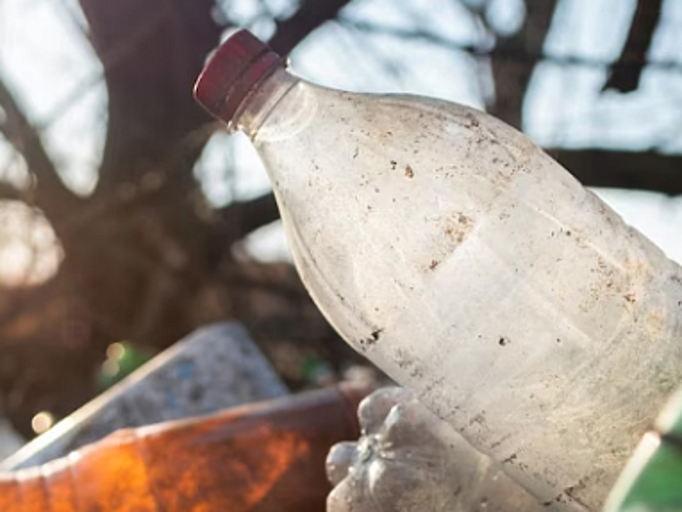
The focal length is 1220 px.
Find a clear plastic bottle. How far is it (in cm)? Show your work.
Location: (474, 272)
Endpoints: (211, 57), (650, 421)
Span in the image = sqrt((650 - 211)^2 + (421 - 57)^2) = 570 px
Actual span: about 20.1 cm
Distance from the camera = focal length * actual span / span in the image = 1220 * 20.1 / 570 = 43.0 cm
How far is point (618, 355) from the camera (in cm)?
41.2
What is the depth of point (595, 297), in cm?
42.3
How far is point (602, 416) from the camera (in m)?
0.409
